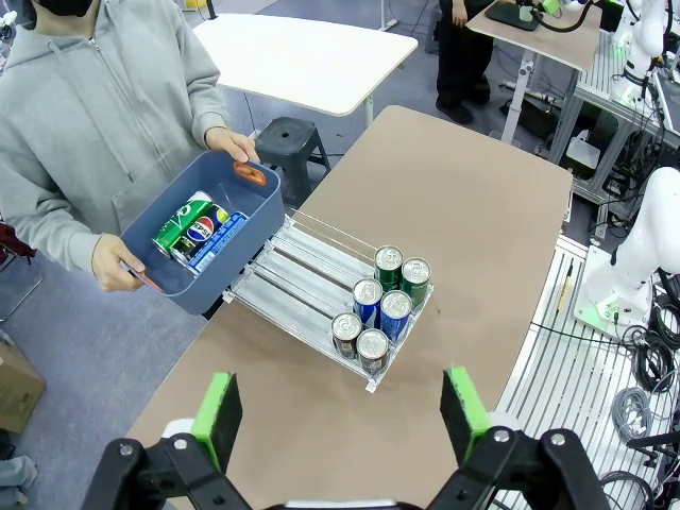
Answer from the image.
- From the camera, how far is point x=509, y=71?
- approximately 2.749 m
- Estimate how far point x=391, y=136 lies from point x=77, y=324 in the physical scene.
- approximately 1.943 m
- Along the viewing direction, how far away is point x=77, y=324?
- approximately 1.786 m
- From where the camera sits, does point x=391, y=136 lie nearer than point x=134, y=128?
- no
